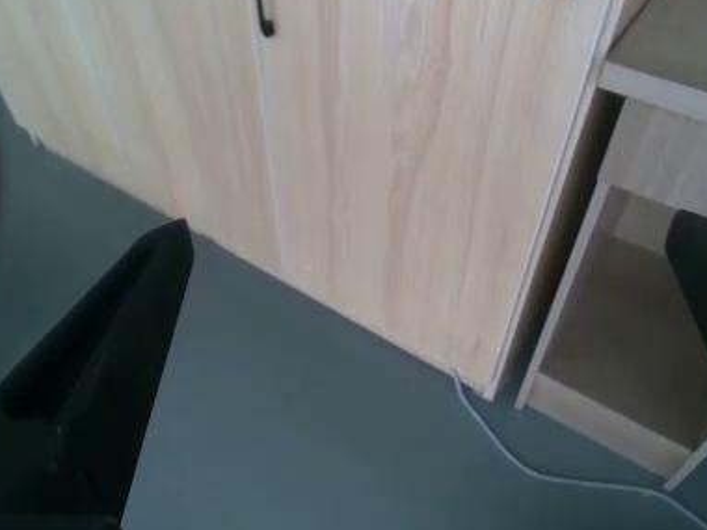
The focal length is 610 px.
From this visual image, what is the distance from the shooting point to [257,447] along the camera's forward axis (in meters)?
1.042

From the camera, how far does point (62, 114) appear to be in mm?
1268

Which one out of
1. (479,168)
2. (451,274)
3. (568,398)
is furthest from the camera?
(568,398)

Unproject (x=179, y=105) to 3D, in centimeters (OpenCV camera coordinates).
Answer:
(-28.5, -26.3, 101.5)

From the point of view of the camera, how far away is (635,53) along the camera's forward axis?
0.605 metres

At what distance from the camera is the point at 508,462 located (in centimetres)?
103.1

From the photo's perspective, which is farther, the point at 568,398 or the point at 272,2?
the point at 568,398

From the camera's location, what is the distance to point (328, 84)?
0.804 meters

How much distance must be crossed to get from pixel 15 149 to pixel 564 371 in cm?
129.6

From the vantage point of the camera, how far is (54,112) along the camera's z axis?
128.3cm

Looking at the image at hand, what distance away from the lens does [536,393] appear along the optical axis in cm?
105.1

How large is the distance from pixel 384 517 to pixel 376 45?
70.6 centimetres

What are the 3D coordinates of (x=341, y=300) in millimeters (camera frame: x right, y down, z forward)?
(-22, 63, 1110)

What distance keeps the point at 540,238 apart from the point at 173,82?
24.47 inches

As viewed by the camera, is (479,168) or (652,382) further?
(652,382)

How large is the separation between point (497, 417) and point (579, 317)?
228mm

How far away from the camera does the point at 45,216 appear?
1.330 m

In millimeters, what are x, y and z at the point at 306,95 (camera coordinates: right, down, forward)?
(-64, -231, 838)

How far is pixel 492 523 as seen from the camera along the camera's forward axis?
97.2 cm

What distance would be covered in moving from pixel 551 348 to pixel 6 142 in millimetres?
1306

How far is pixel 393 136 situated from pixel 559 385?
1.668 feet

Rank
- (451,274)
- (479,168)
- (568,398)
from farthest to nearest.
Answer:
(568,398) > (451,274) > (479,168)

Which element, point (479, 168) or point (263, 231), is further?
point (263, 231)
